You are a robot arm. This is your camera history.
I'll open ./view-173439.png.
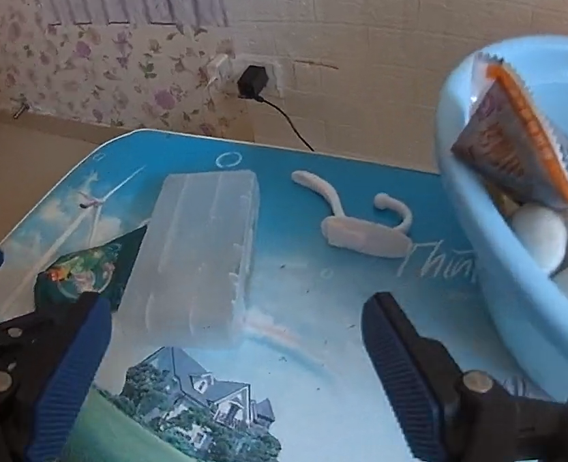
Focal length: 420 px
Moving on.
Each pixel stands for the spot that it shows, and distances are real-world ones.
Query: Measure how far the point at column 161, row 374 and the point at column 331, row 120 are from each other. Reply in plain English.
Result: The direct distance between the point at column 161, row 374 and the point at column 331, row 120 works out to 30in.
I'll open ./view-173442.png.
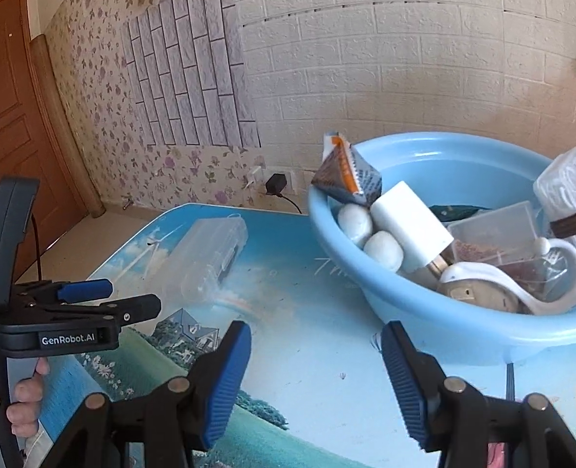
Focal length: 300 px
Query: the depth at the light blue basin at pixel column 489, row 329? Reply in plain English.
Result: In this image, the depth of the light blue basin at pixel column 489, row 329 is roughly 3in.
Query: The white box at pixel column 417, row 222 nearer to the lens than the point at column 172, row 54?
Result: Yes
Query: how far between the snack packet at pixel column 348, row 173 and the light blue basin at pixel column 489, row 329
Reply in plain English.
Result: Measured in 3D, the distance from the snack packet at pixel column 348, row 173 to the light blue basin at pixel column 489, row 329 is 4in.
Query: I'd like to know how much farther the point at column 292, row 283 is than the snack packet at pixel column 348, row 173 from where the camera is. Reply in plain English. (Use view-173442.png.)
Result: The additional distance from the camera to the point at column 292, row 283, beyond the snack packet at pixel column 348, row 173, is 4in.
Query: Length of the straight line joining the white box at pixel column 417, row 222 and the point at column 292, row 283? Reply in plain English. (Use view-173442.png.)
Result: From the white box at pixel column 417, row 222 to the point at column 292, row 283 it is 6in.
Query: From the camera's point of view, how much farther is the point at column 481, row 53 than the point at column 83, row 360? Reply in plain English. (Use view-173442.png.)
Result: Along the depth axis, the point at column 481, row 53 lies beyond the point at column 83, row 360 by 9in.
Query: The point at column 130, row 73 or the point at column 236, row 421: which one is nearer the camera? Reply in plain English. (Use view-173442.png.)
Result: When the point at column 130, row 73 and the point at column 236, row 421 are compared by distance to the camera, the closer is the point at column 236, row 421.
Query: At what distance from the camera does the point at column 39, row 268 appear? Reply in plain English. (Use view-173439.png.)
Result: The distance from the camera to the point at column 39, row 268 is 10in.
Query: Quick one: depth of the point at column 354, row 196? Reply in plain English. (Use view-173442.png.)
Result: From where the picture was taken, the point at column 354, row 196 is about 6in away.
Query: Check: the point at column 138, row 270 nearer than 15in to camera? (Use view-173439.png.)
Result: Yes
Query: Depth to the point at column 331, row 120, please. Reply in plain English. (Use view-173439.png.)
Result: From where the picture was taken, the point at column 331, row 120 is about 34in away.
